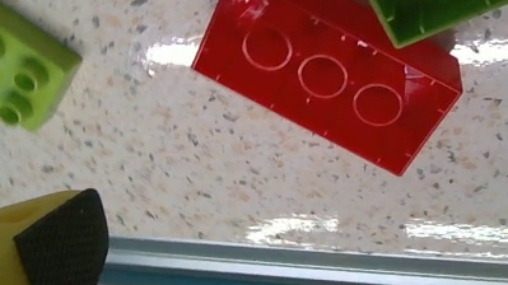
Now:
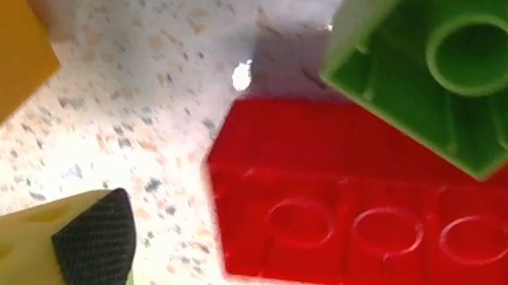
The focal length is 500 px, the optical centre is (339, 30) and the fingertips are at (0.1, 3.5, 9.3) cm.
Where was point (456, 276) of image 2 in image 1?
[351, 130]
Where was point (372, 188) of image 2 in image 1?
[329, 36]
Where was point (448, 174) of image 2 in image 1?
[380, 40]
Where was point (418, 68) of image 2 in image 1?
out of view
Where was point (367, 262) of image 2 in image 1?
[297, 97]
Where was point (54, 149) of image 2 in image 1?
out of view
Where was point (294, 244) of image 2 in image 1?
[253, 63]
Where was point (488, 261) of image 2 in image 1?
[378, 125]
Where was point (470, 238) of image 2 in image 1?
[373, 102]
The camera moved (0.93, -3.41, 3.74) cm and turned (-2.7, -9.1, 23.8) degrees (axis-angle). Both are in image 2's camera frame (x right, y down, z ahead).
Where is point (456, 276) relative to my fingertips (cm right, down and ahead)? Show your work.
Match in image 1: (351, 130)
Lens distortion: small
Without the rotation = (351, 130) rotated by (2.7, 9.1, -23.8) degrees = (464, 78)
Parallax in y = 78 - 276 = -198 px
Pixels from centre = 78 - 30 = 48 px
Depth = (focal length × move down - pixels from centre × move ahead) / parallax = (500 × (-3.41) - 48 × 3.74) / (-198) = (-1705 - 179.52) / (-198) = -1884.52 / (-198) = 9.5 cm
Right of the camera = (x - centre x) × depth / focal length = (456 - 339) × 9.5 / 500 = 2.2 cm
Down from the camera = (y - centre y) × depth / focal length = (276 - 30) × 9.5 / 500 = 4.7 cm
Offset = (right, down, depth) - fingertips = (2.2, 4.7, 9.5) - (0.1, 3.5, 9.3) = (2.1, 1.2, 0.2) cm
Is that point where the fingertips would close? maybe
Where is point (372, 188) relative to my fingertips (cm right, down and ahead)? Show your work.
Match in image 1: (329, 36)
Lens distortion: small
Without the rotation = (329, 36) rotated by (2.7, 9.1, -23.8) degrees = (405, 0)
Parallax in y = 0 - 188 = -188 px
Pixels from centre = 0 - 30 = -30 px
Depth = (focal length × move down - pixels from centre × move ahead) / parallax = (500 × (-3.41) - (-30) × 3.74) / (-188) = (-1705 - (-112.2)) / (-188) = -1592.8 / (-188) = 8.5 cm
Right of the camera = (x - centre x) × depth / focal length = (372 - 339) × 8.5 / 500 = 0.6 cm
Down from the camera = (y - centre y) × depth / focal length = (188 - 30) × 8.5 / 500 = 2.7 cm
Offset = (right, down, depth) - fingertips = (0.6, 2.7, 8.5) - (0.1, 3.5, 9.3) = (0.5, -0.8, -0.8) cm
Is that point where the fingertips would close? maybe
